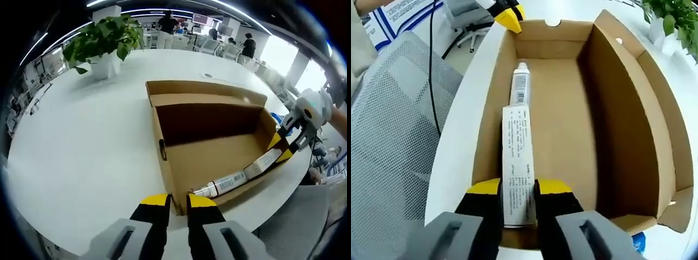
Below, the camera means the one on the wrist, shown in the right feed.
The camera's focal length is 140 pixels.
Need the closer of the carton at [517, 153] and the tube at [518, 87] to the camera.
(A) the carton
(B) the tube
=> A
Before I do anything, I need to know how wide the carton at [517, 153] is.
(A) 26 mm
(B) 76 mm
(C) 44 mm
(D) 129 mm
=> A
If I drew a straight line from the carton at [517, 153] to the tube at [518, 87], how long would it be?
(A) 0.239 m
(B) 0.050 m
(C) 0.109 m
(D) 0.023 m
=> C
